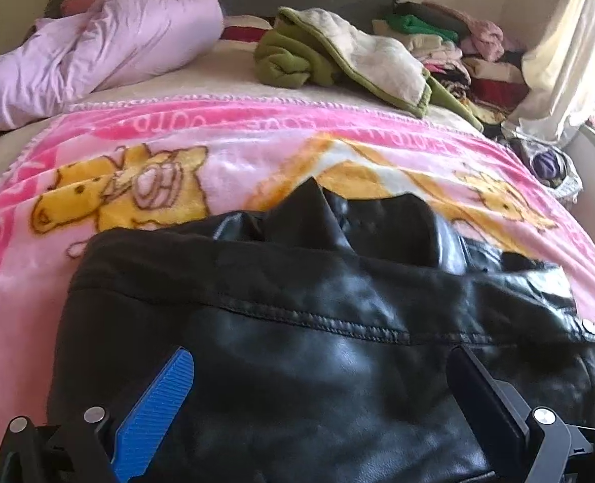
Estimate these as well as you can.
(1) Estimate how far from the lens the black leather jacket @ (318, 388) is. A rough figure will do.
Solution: 15 cm
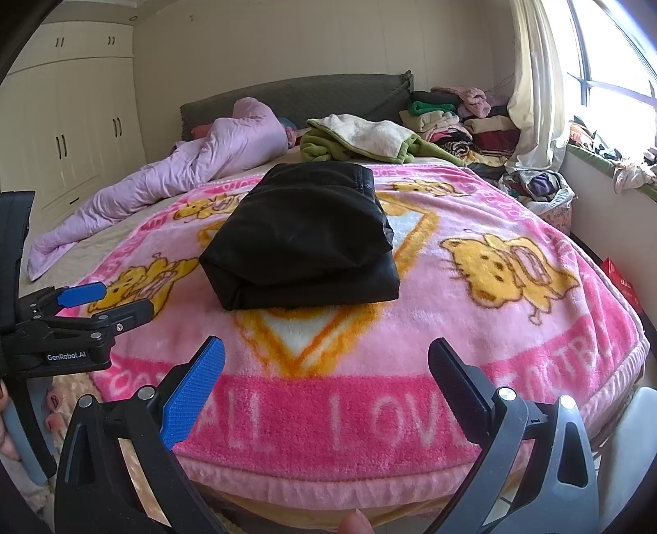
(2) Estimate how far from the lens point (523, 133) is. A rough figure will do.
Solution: 122 cm
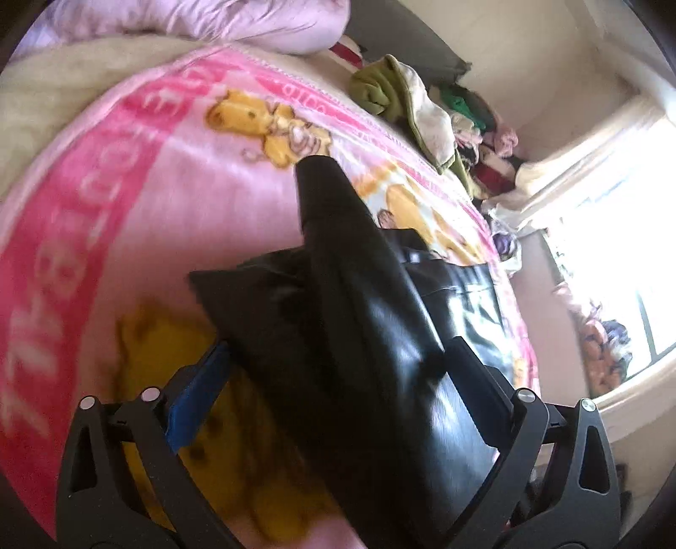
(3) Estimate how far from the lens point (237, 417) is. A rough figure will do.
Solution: 14 cm
